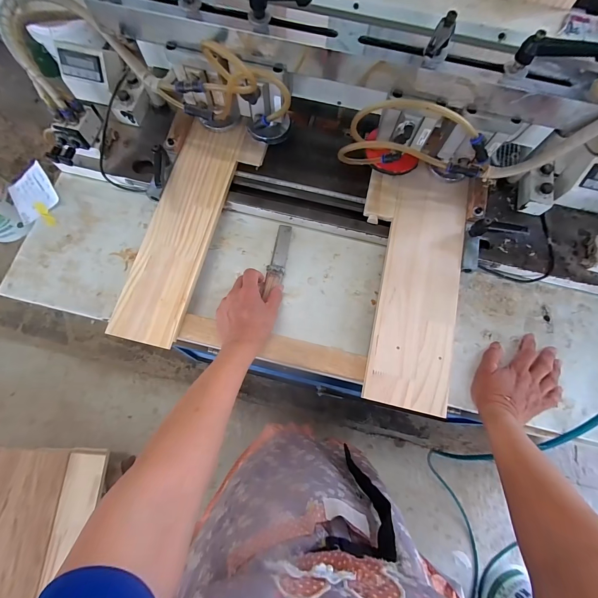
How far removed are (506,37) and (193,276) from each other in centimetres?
54.0

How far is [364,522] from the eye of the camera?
1.197 feet

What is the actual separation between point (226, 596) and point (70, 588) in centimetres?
9.7

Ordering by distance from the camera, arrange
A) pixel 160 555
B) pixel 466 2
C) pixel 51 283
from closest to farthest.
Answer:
pixel 160 555 → pixel 466 2 → pixel 51 283

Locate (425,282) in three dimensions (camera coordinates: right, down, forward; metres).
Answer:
(0.203, -0.026, 0.477)

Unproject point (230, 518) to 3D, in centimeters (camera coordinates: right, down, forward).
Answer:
(-9.4, 30.3, 41.0)

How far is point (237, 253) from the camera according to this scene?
0.521 metres

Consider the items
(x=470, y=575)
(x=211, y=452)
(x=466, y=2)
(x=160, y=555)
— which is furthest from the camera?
(x=470, y=575)

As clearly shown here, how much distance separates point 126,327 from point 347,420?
3.261 ft

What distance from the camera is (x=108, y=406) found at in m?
1.129

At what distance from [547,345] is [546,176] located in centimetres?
28.9

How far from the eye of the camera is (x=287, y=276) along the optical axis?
0.507 m

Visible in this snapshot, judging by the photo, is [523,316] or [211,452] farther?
[523,316]

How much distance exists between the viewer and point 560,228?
1.734ft

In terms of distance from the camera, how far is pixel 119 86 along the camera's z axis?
21.55 inches

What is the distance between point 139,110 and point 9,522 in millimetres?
1195

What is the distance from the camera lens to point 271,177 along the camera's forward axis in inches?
21.25

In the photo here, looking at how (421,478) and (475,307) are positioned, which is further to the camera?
(421,478)

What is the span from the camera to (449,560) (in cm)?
110.3

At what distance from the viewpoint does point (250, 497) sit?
17.58 inches

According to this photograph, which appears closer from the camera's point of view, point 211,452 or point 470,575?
point 211,452

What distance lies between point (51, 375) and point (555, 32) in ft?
5.343

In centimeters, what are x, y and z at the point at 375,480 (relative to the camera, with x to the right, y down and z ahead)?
(14.9, 35.4, 58.0)
